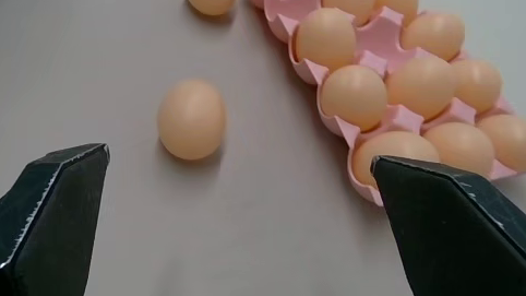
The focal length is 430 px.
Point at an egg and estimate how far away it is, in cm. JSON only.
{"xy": [192, 115], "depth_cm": 22.7}
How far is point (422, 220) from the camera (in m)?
0.08
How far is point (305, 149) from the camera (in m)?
0.27
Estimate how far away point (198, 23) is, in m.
0.32
